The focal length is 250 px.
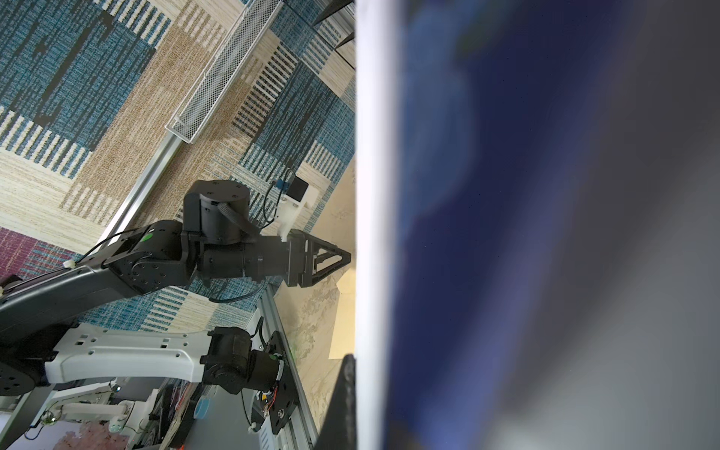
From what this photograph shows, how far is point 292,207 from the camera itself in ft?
1.230

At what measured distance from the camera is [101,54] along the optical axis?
1.760 ft

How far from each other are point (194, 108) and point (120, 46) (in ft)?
0.567

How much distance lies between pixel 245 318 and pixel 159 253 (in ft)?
1.882

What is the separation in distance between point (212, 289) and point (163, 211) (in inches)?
9.50

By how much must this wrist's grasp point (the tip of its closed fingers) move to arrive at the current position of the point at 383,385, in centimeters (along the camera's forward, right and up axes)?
(2.7, 1.3, -2.2)

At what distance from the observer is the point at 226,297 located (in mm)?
768

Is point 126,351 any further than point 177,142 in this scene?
No

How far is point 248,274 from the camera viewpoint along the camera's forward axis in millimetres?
359

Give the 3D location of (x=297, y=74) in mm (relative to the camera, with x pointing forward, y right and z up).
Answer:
(714, -165, 390)

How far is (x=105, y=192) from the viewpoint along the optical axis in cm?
59.0

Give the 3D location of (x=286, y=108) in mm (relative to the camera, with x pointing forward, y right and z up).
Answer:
(722, -198, 304)

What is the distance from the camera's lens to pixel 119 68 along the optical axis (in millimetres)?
553

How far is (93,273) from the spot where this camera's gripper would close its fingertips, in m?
0.378

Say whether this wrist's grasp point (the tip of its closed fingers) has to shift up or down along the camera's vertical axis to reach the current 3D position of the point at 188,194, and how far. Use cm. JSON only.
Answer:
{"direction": "up", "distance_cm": 8.1}

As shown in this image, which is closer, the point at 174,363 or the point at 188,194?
the point at 188,194

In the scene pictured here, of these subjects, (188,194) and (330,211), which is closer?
(188,194)

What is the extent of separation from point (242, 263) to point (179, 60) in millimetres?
544

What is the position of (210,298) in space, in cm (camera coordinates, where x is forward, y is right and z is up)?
(74.8, -43.0, -20.8)

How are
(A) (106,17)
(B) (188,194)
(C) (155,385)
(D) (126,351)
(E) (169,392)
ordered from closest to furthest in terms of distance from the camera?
(B) (188,194) < (D) (126,351) < (A) (106,17) < (E) (169,392) < (C) (155,385)

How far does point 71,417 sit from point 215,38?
4.692ft

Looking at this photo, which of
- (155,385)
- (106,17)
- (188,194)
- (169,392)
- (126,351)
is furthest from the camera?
(155,385)

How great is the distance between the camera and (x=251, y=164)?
0.717 metres

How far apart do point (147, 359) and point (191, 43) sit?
0.632 meters

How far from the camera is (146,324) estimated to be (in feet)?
2.273

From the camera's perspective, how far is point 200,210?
0.306m
